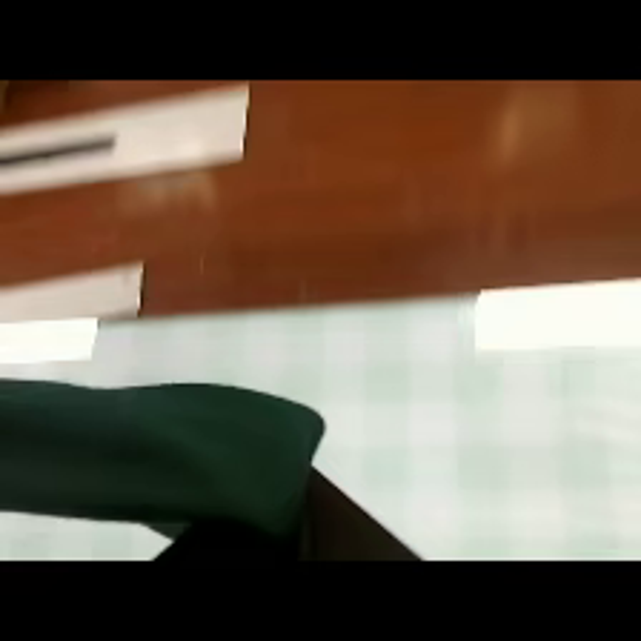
Input: Which of the surface at (496, 299) and the surface at (78, 184) is at the front, depth-wise?
Output: surface at (496, 299)
Input: whats closer to the camera the surface at (476, 502) or the surface at (35, 204)
Output: surface at (476, 502)
Input: How long would a straight line from the surface at (496, 299) to the surface at (599, 344) be? I need it in millimetres.
Output: 95
Input: In this photo, does the surface at (599, 344) lie less than 1000 mm from the point the shot was taken from? (Y/N)
Output: Y.
Input: How far from the surface at (190, 307) is the surface at (319, 138)? I need it in millimetres.
Output: 258
Input: How far back from the lens is the surface at (319, 138)? I need it in millimetres.
Output: 755
Input: What is the distance between the camera and the surface at (190, 307)? I need it in millimetres.
Output: 667
Input: What's the length of the vector from the surface at (78, 184) to the surface at (476, 502)? I need it in millimetres.
Output: 576
